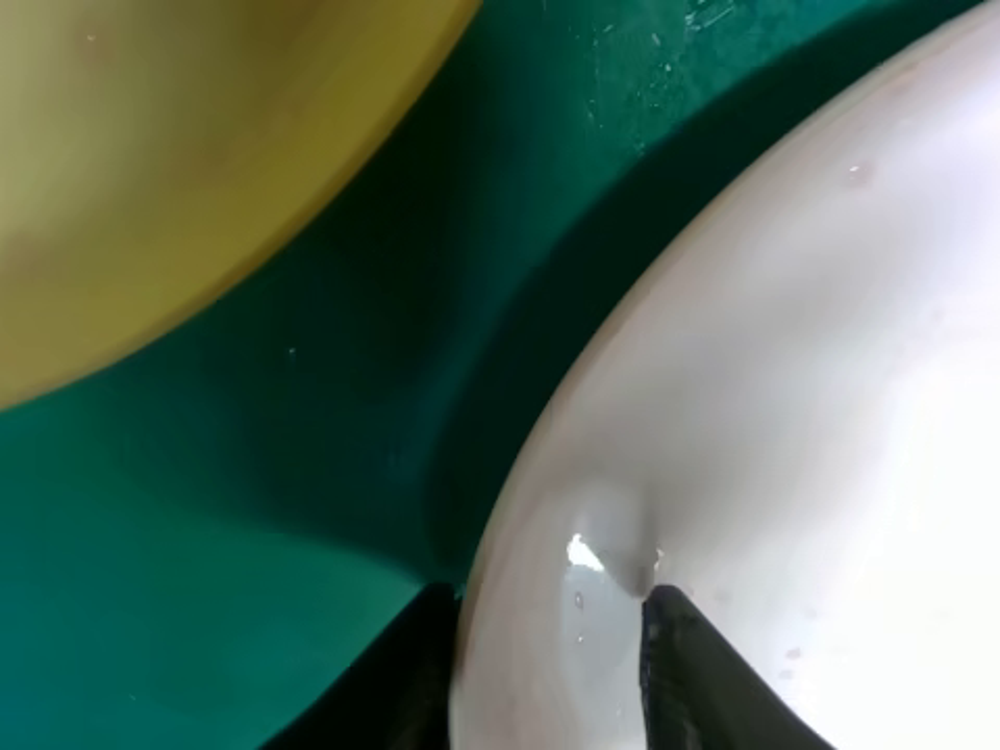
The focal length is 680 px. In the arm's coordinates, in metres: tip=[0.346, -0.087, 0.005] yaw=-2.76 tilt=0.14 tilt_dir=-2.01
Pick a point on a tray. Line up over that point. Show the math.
Tray: pixel (196, 521)
Spot straight below the gripper: (547, 616)
Gap right in the image ~ -0.049 m
Gap up in the image ~ 0.012 m
Image right, in the arm's axes = (cos(yaw), sin(yaw)) = (cos(-2.76), sin(-2.76)) = (-0.928, -0.372)
Image up, in the arm's axes = (-sin(yaw), cos(yaw)) = (0.372, -0.928)
Move = gap right * image right + gap up * image up = -0.049 * (-0.928, -0.372) + 0.012 * (0.372, -0.928) = (0.050, 0.007) m
Goal = tip + move = (0.346, -0.087) + (0.050, 0.007) = (0.396, -0.080) m
Distance to move = sqrt(0.050**2 + 0.007**2) = 0.050 m
Lined up to begin with (within 0.02 m)? 0.050 >= 0.02, so no
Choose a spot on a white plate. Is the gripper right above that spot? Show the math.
White plate: pixel (926, 415)
Spot straight below the gripper: (547, 616)
Gap right in the image ~ 0.052 m
Gap up in the image ~ 0.029 m
Image right, in the arm's axes = (cos(yaw), sin(yaw)) = (cos(-2.76), sin(-2.76)) = (-0.928, -0.372)
Image up, in the arm's axes = (-sin(yaw), cos(yaw)) = (0.372, -0.928)
Move = gap right * image right + gap up * image up = 0.052 * (-0.928, -0.372) + 0.029 * (0.372, -0.928) = (-0.037, -0.046) m
Goal = tip + move = (0.346, -0.087) + (-0.037, -0.046) = (0.309, -0.133) m
Distance to move = sqrt((-0.037)**2 + (-0.046)**2) = 0.059 m
Lined up (within 0.02 m)? 0.059 >= 0.02, so no
